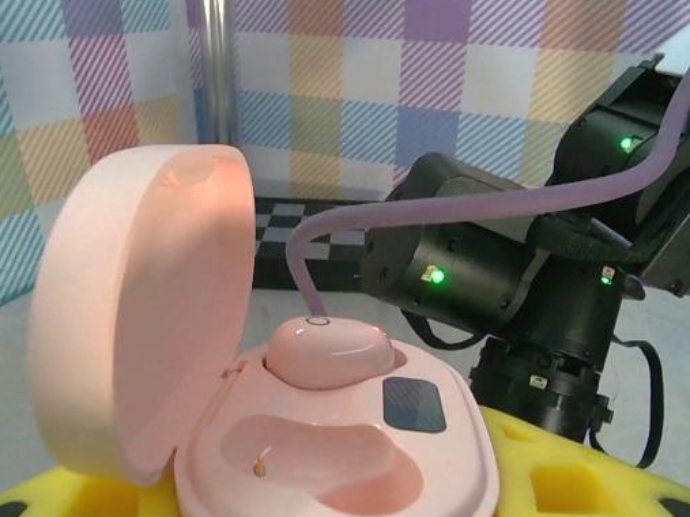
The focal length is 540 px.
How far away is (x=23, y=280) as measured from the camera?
601 mm

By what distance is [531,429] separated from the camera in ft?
0.249

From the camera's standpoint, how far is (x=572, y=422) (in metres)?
0.239

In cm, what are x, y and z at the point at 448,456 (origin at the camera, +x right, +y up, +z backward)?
(1.2, -2.3, -6.3)

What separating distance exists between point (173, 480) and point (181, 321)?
0.021 m

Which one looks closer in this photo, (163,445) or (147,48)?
(163,445)

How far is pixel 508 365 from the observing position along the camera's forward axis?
0.250 meters

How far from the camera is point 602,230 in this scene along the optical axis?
233 mm

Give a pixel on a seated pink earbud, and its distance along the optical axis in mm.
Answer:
(327,353), 82 mm

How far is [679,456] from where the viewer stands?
0.401m

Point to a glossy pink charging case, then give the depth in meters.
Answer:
[358,460], 0.066 meters

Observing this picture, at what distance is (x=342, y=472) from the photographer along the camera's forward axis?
0.212ft

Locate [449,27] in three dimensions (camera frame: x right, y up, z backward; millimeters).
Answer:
(136, 300, -686)

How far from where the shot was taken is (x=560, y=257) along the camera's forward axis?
0.250 m

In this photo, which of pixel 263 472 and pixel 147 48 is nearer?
pixel 263 472

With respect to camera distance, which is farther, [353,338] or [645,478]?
[353,338]

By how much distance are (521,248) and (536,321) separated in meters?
0.038

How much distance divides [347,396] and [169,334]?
0.086 ft

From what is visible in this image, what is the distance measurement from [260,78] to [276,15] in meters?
0.097
